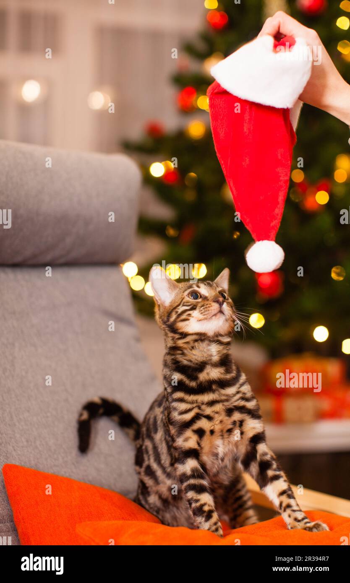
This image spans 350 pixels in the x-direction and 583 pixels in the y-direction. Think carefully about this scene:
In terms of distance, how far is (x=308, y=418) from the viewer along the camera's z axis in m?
2.82

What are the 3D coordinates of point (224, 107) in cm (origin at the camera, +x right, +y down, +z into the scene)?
(9, -32, 94)

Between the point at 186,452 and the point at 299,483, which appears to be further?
the point at 299,483

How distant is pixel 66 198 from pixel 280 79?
0.63 metres

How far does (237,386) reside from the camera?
985 millimetres

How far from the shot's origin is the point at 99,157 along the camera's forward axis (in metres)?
1.44

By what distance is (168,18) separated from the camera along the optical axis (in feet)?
12.5

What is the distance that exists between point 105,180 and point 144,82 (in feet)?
8.94

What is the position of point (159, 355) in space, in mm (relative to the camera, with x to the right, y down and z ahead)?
(-108, 453, 3777)

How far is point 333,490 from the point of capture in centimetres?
225

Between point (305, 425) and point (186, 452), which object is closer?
point (186, 452)

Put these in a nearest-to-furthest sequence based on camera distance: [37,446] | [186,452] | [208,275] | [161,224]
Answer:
[186,452], [37,446], [208,275], [161,224]

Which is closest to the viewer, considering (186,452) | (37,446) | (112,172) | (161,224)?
(186,452)

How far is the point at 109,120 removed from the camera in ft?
12.5

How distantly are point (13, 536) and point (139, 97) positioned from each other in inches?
132

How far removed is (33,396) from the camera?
1.20 m

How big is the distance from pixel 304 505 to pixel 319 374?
1746mm

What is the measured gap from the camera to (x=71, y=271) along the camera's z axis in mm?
1415

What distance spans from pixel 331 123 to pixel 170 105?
5.46 ft

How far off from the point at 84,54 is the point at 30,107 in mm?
520

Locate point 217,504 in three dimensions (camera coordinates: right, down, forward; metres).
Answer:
(0.09, 0.45, 1.12)

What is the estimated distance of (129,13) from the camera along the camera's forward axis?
3754mm
